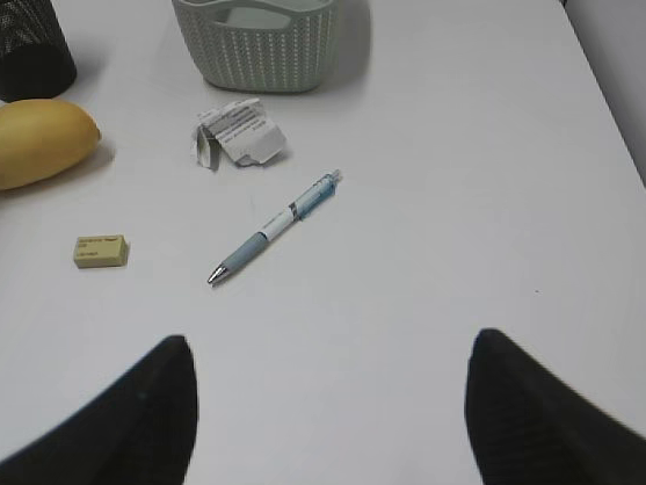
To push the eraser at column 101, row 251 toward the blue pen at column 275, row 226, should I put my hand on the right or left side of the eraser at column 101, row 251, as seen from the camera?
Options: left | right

left

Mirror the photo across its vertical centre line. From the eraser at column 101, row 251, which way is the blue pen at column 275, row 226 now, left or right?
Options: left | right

left

